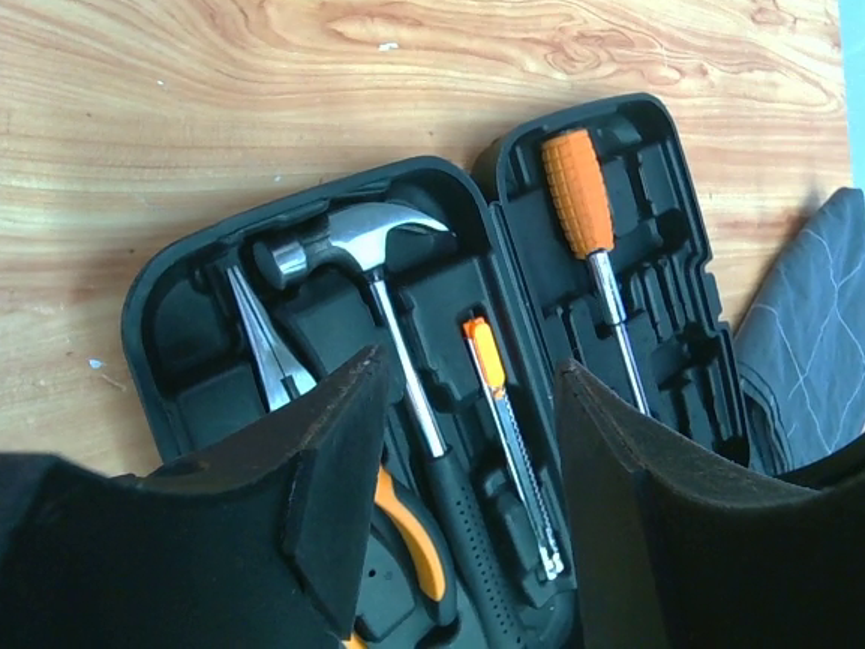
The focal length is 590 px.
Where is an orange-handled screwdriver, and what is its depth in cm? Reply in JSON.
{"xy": [574, 177], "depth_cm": 27.9}
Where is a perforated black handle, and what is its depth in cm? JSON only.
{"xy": [457, 510], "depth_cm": 24.2}
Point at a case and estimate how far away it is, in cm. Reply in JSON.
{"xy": [504, 267], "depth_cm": 24.7}
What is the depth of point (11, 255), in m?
0.17
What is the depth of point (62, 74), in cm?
18.1
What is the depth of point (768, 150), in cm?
46.7
